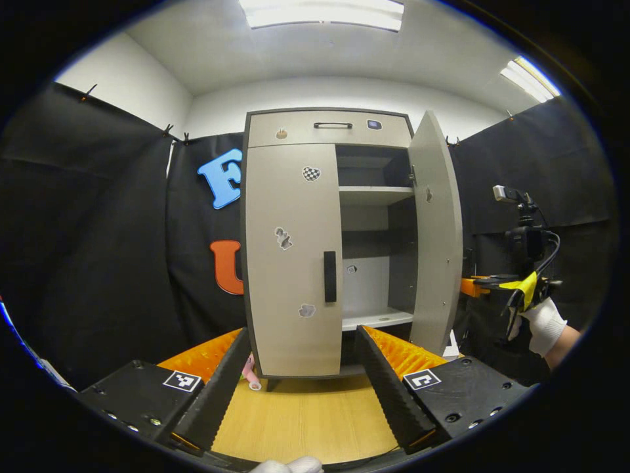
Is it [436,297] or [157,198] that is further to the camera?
[157,198]

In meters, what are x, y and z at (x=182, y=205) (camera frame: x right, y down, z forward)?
(-0.655, -0.176, 0.882)

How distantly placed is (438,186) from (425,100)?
5.333 feet

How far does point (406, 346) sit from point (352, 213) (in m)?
0.71

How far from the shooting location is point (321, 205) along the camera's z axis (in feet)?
1.74

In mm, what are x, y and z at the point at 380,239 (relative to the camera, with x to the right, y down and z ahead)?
(259, 12, 795)

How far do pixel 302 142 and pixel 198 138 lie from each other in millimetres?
790

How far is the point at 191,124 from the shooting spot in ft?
4.13

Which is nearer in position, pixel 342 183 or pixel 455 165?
pixel 342 183

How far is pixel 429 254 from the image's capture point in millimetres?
476

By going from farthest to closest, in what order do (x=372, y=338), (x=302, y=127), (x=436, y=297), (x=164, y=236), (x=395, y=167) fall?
(x=164, y=236) > (x=395, y=167) > (x=302, y=127) > (x=436, y=297) > (x=372, y=338)

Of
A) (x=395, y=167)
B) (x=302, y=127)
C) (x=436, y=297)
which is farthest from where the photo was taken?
(x=395, y=167)

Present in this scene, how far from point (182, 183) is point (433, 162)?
1.07 metres

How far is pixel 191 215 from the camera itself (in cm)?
88.9

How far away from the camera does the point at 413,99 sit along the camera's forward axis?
1.26m

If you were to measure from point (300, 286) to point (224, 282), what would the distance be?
558mm

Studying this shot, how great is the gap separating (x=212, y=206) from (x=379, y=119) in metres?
0.84

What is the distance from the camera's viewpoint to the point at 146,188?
717 millimetres

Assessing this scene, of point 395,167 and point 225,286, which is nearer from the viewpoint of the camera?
point 395,167

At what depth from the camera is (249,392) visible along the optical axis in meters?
0.56

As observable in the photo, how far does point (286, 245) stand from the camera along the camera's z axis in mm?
521

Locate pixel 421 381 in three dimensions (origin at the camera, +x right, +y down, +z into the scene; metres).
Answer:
(0.049, 0.072, 0.063)

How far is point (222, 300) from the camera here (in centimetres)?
90.5
